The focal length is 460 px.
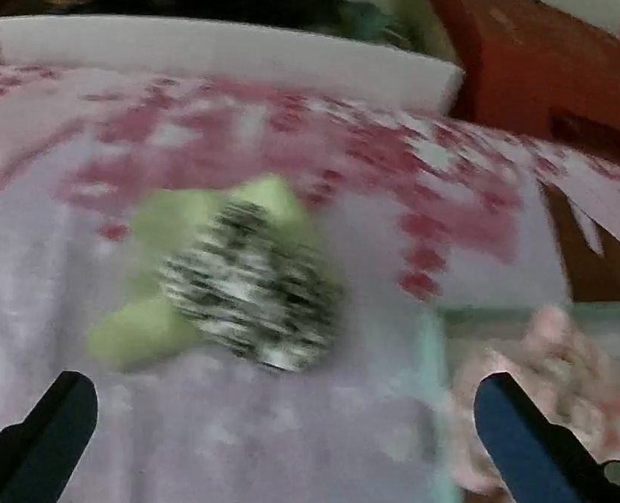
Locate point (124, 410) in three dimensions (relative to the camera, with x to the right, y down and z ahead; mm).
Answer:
(-78, 68, 177)

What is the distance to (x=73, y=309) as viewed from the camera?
0.199m

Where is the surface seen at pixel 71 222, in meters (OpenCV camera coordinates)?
(-0.130, -0.016, 0.228)

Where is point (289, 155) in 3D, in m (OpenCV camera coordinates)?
(-0.013, -0.061, 0.291)

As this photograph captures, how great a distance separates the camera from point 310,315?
0.630ft

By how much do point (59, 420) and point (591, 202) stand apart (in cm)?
38.1

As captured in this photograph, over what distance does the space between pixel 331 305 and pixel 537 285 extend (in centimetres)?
14.3

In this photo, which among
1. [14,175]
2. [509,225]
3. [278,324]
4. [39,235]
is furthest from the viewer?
[509,225]

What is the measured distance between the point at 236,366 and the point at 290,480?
0.186ft

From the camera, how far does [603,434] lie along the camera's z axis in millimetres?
157

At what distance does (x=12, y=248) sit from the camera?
0.211 meters

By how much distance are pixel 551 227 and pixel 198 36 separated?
299mm

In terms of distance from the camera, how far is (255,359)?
7.92 inches

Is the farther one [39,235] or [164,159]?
[164,159]

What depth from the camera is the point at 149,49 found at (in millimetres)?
328

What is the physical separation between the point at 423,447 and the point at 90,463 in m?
0.145

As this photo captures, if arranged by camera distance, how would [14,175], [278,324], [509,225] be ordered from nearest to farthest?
[278,324], [14,175], [509,225]

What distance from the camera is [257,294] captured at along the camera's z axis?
17.4cm

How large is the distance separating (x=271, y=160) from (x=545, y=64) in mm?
303

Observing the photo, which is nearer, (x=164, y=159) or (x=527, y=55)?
(x=164, y=159)

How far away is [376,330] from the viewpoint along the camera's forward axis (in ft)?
0.742

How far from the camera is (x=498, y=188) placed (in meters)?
0.311

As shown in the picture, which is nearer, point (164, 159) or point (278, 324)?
point (278, 324)
